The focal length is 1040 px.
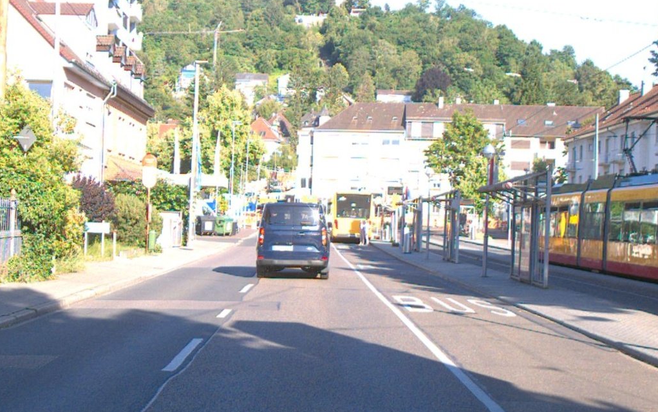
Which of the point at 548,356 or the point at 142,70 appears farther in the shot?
the point at 142,70

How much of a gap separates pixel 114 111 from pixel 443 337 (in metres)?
42.0

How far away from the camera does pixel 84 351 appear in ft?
39.6

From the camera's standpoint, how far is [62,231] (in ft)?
80.4

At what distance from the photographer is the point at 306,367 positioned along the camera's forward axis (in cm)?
1122

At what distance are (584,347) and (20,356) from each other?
7454 mm

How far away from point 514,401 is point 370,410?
1.52 meters

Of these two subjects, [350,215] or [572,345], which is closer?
[572,345]

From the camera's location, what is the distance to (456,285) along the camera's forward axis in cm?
2804

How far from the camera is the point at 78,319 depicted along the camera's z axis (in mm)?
16231

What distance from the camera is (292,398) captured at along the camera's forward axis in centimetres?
918

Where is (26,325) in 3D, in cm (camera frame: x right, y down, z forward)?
(-451, 171, 1515)

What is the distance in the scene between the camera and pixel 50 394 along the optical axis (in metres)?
9.02

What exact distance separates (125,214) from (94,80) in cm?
1063

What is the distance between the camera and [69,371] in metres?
10.4

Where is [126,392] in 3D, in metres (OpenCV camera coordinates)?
(-1.84, 1.62, 9.32)

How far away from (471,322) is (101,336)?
20.5 feet

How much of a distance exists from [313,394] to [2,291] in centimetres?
1109

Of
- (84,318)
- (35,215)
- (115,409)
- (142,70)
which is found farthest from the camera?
(142,70)

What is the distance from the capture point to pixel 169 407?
852 cm

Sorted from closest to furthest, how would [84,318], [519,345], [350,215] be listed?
1. [519,345]
2. [84,318]
3. [350,215]

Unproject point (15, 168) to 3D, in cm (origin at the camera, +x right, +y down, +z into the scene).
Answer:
(-672, -77, 2179)

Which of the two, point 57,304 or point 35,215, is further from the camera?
point 35,215
